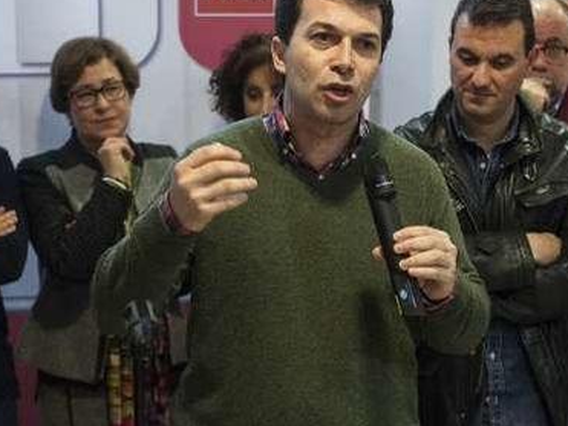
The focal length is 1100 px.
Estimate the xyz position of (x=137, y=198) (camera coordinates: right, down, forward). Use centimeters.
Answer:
(-34, -3, 254)

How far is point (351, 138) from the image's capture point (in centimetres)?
174

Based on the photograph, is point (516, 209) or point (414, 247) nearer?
point (414, 247)

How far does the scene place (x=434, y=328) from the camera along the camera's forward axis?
5.64 ft

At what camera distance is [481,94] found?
7.14ft

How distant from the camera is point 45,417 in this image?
266 cm

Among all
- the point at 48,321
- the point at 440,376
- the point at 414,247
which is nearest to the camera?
the point at 414,247

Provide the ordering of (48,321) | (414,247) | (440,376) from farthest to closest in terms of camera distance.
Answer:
1. (48,321)
2. (440,376)
3. (414,247)

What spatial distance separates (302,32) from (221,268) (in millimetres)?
382

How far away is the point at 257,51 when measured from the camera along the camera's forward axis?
275 cm

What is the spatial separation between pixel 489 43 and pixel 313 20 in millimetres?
603

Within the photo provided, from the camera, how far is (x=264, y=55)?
2740mm

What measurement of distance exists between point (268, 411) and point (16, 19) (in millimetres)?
1619

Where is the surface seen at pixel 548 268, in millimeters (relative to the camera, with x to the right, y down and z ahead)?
(525, 111, 2173)

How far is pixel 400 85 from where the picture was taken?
645 cm

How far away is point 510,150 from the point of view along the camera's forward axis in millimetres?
2216

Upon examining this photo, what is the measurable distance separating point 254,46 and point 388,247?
1298 mm

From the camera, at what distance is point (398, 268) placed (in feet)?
5.10

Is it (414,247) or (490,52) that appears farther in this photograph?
(490,52)

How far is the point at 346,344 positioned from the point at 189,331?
0.86ft

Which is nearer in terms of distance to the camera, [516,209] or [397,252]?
[397,252]

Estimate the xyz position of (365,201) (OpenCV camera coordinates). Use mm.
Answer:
(127, -18, 1720)

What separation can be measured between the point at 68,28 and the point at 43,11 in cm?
8
